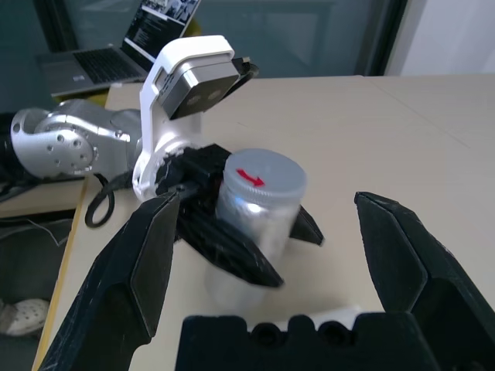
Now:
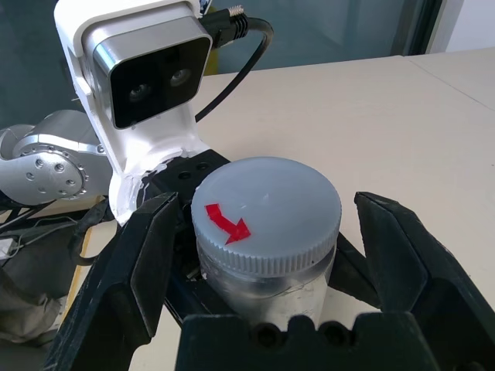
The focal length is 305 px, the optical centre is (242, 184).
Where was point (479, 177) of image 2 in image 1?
[423, 179]
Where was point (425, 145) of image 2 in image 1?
[381, 152]
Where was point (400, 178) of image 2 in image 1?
[360, 178]
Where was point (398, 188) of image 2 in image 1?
[358, 186]
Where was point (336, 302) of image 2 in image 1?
[306, 276]
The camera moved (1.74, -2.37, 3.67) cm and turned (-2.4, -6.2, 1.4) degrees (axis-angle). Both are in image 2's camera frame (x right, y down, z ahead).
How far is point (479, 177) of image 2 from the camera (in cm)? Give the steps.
Match in image 1: (423, 179)
Lens distortion: small
Corrected for the turn = (423, 179) rotated by (2.4, 6.2, -1.4) degrees = (471, 160)
Disparity in y = 160 − 177 = -17 px
Pixels from centre = 160 − 184 = -24 px
Depth = (focal length × move down − pixels from centre × move ahead) ÷ disparity = (305 × (-2.37) − (-24) × 3.67) ÷ (-17) = (-722.85 − (-88.08)) ÷ (-17) = -634.77 ÷ (-17) = 37.3 cm
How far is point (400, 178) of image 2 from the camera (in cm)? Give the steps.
Match in image 1: (360, 178)
Lens distortion: small
Corrected for the turn = (360, 178) rotated by (2.4, 6.2, -1.4) degrees = (400, 161)
Disparity in y = 161 − 178 = -17 px
Pixels from centre = 161 − 184 = -23 px
Depth = (focal length × move down − pixels from centre × move ahead) ÷ disparity = (305 × (-2.37) − (-23) × 3.67) ÷ (-17) = (-722.85 − (-84.41)) ÷ (-17) = -638.44 ÷ (-17) = 37.6 cm
